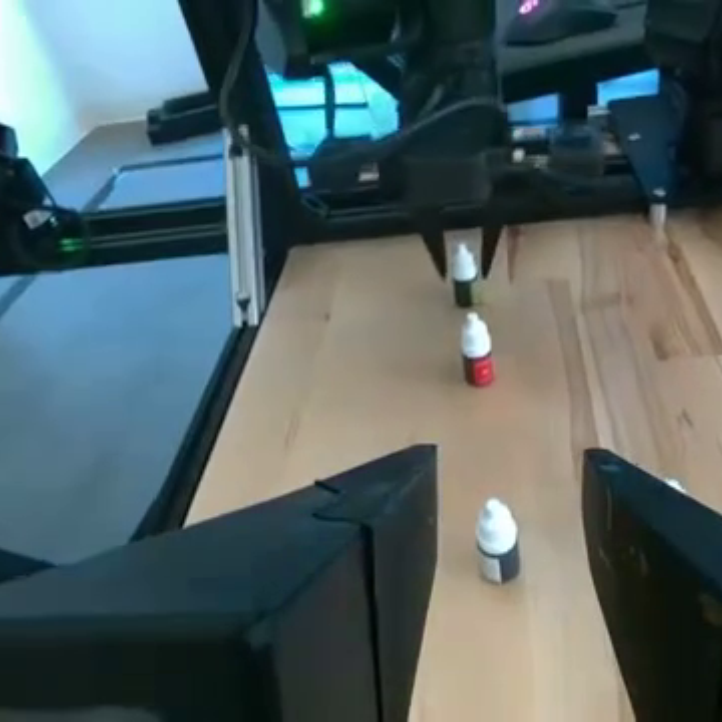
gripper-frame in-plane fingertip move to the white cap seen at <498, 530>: 0.7 cm right; 11.1 cm down
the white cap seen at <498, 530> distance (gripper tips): 18.1 cm
